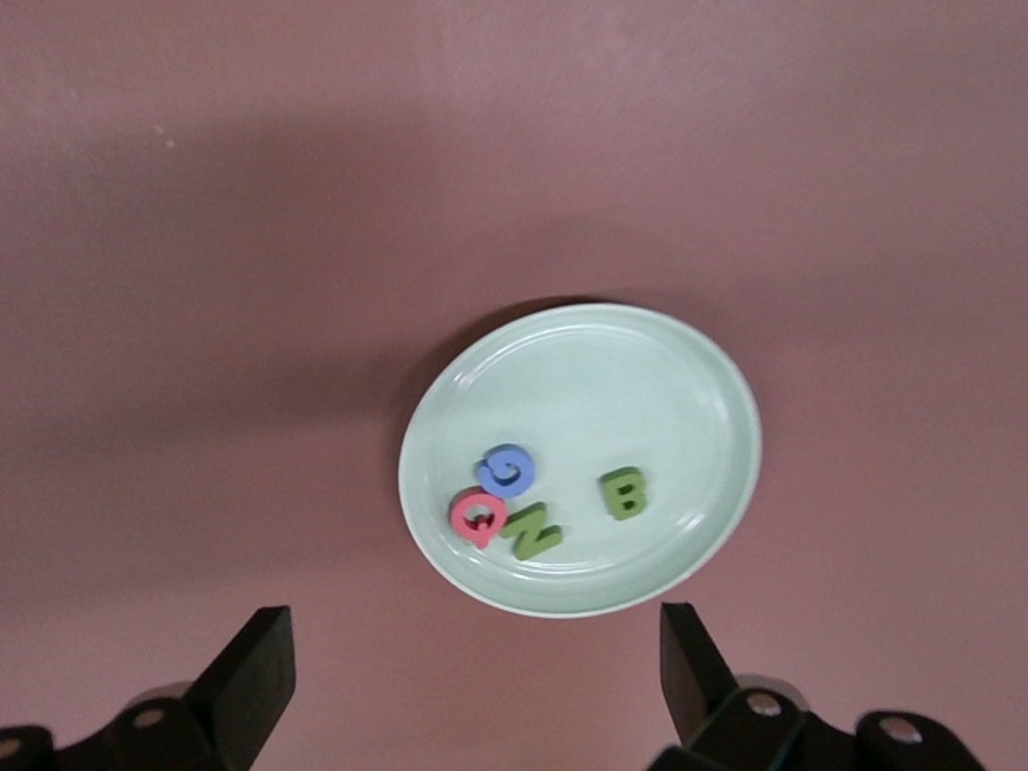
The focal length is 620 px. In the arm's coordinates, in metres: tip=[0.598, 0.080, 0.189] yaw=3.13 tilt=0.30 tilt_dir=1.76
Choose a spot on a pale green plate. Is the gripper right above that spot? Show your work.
Pale green plate: at (601, 389)
Where the gripper would land: (472, 369)
Offset right in the image ≈ 0.070 m
Offset up in the image ≈ -0.018 m
Image right, in the arm's axes = (cos(yaw), sin(yaw)) = (cos(3.13), sin(3.13)) = (-1.000, 0.012)
Image up, in the arm's axes = (-sin(yaw), cos(yaw)) = (-0.012, -1.000)
Move = offset right · image right + offset up · image up = 0.070 · (-1.000, 0.012) + (-0.018) · (-0.012, -1.000) = (-0.070, 0.019) m
Goal = tip + move = (0.598, 0.080) + (-0.070, 0.019) = (0.528, 0.099) m
Length of the move = √((-0.070)² + 0.019²) = 0.073 m
Lined up (within 0.02 m)? 0.073 ≥ 0.02, so no
